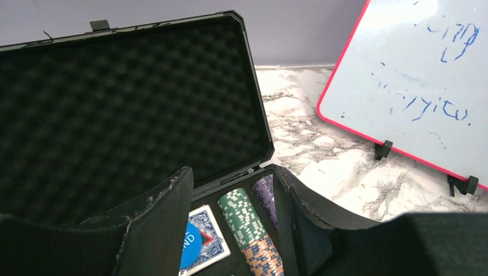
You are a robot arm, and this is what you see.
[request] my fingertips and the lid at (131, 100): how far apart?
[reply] 21.0 cm.
